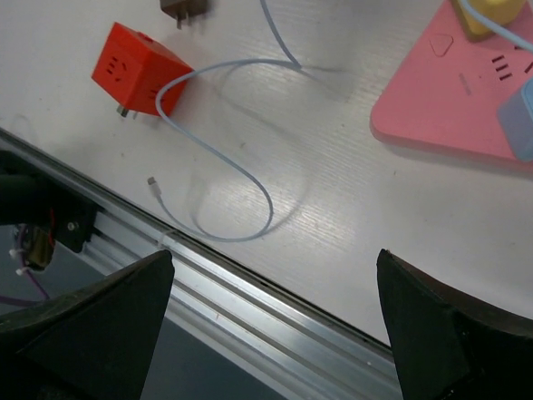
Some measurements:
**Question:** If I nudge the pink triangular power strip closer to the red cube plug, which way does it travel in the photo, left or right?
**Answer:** left

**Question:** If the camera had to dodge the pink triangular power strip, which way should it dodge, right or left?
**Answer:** left

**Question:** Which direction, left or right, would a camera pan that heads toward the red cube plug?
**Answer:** left

